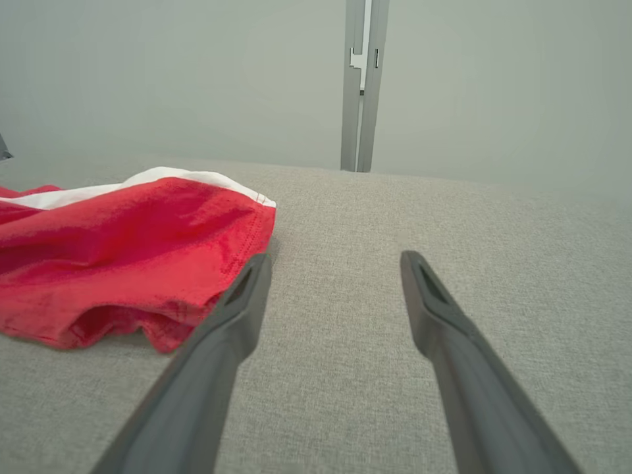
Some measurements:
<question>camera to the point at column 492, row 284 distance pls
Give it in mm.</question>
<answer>approximately 264 millimetres</answer>
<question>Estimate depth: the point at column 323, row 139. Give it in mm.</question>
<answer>approximately 760 millimetres</answer>
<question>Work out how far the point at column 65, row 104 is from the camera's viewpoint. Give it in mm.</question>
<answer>approximately 823 millimetres</answer>
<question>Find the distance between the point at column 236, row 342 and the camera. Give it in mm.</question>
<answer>approximately 80 millimetres</answer>
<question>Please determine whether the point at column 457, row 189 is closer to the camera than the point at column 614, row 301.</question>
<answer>nope</answer>
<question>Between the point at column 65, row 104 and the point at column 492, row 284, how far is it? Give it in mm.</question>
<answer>approximately 1038 millimetres</answer>
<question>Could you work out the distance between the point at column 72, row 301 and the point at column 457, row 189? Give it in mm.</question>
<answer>approximately 417 millimetres</answer>
